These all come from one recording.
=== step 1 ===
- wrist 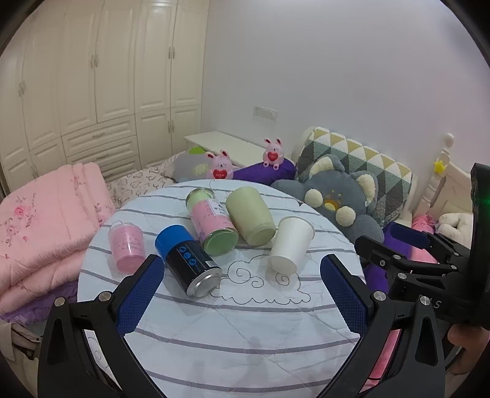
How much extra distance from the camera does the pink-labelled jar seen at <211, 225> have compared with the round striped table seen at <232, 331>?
9.2 cm
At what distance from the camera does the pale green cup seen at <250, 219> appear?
33.8 cm
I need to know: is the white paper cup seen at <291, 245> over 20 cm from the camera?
yes
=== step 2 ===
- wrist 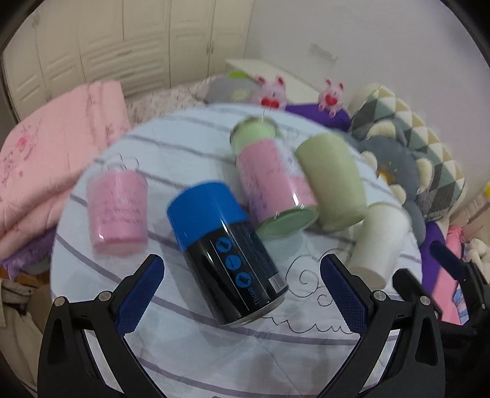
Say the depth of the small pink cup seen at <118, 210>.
13.5 cm
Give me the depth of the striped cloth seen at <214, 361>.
12.1 cm
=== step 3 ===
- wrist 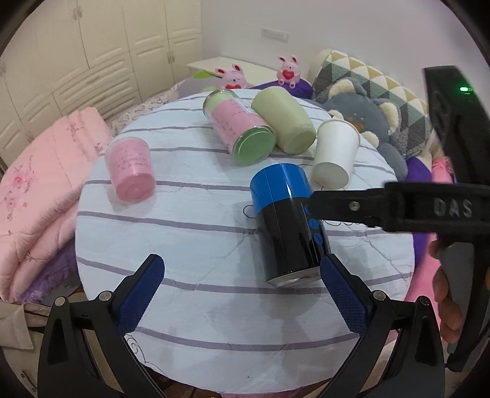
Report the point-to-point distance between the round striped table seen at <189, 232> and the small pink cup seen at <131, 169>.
10.1 cm
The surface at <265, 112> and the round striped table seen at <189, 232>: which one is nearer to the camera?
the round striped table seen at <189, 232>
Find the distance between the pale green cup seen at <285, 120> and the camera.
24.9 cm
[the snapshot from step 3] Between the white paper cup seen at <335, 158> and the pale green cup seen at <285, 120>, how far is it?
9.2 cm
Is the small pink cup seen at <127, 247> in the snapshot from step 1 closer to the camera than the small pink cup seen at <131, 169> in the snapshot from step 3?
no
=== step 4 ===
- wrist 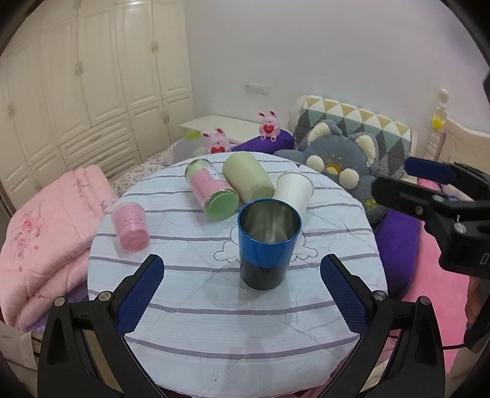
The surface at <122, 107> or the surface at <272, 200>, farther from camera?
the surface at <122, 107>
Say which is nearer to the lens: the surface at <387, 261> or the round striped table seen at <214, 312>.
the round striped table seen at <214, 312>
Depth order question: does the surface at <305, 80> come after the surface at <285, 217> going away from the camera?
yes
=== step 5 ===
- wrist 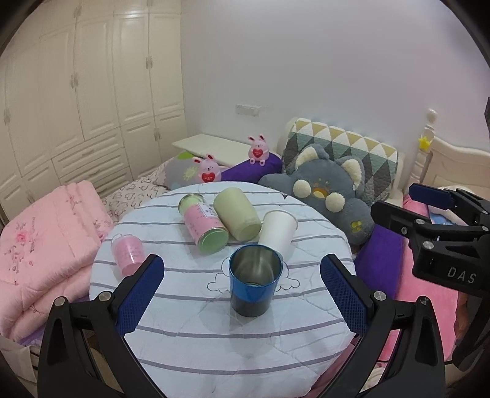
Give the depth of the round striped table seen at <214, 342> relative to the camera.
21.5 cm
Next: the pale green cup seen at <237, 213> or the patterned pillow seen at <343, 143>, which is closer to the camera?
the pale green cup
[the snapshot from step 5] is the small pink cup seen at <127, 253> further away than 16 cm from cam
yes
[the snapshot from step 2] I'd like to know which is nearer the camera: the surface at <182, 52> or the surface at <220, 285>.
the surface at <220, 285>
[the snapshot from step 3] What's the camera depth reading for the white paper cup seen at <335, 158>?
21.0 cm
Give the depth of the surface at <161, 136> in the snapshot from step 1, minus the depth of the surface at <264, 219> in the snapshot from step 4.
159.2 cm
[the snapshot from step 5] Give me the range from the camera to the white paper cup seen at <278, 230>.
33.6 cm
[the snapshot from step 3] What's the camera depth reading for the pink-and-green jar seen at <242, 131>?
22.1 cm
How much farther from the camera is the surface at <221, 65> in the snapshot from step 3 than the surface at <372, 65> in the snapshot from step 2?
55.5 cm
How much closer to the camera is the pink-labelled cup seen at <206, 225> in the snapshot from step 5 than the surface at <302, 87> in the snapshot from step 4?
72.2 cm
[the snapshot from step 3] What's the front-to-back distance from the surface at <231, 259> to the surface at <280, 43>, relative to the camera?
79.2 cm
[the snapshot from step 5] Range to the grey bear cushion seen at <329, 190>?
81.8 cm
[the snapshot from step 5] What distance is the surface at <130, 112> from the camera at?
149.0 cm
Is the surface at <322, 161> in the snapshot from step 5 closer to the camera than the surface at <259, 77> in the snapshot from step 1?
yes
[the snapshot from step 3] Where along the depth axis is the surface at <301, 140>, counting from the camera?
25.7 cm
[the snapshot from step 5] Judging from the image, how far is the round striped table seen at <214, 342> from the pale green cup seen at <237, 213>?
24.4 cm
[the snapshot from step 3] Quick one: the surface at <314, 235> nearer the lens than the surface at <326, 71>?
yes
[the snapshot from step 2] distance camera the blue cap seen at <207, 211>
13.9 cm
